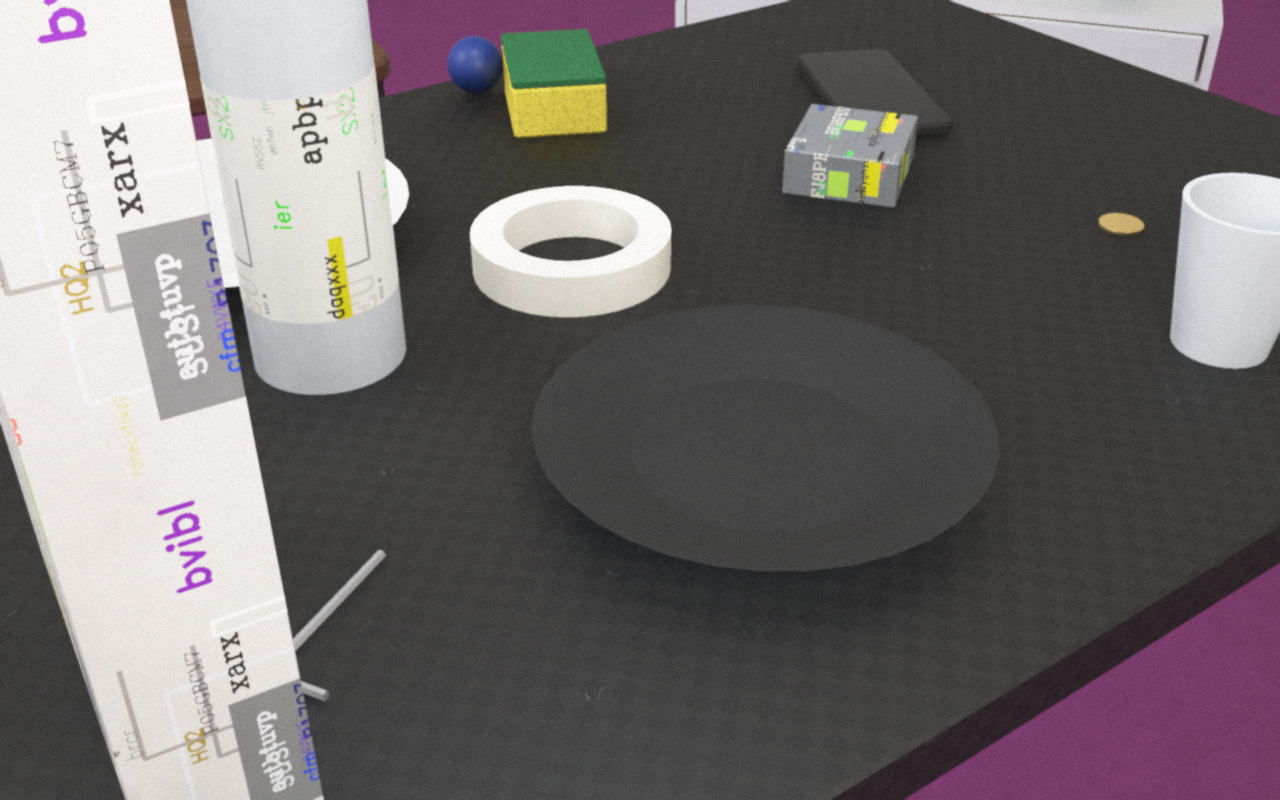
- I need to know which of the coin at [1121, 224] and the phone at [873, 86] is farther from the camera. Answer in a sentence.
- Between the coin at [1121, 224] and the phone at [873, 86], the more distant from the lens is the phone.
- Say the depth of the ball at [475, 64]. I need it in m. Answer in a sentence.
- Along the camera's viewing axis, the ball at [475, 64] is 0.969 m out.
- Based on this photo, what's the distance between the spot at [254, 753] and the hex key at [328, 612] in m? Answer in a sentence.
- The distance from the spot at [254, 753] to the hex key at [328, 612] is 0.115 m.
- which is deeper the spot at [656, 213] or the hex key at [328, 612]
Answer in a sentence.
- As for the spot at [656, 213] and the hex key at [328, 612], the farther away is the spot at [656, 213].
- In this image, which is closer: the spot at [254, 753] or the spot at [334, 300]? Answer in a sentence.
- The spot at [254, 753] and the spot at [334, 300] differ in depth, and the closer of them is the spot at [254, 753].
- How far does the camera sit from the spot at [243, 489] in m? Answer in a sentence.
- Relative to the camera, the spot at [243, 489] sits at a depth of 0.374 m.
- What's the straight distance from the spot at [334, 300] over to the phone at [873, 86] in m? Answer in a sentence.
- The straight-line distance between the spot at [334, 300] and the phone at [873, 86] is 0.495 m.
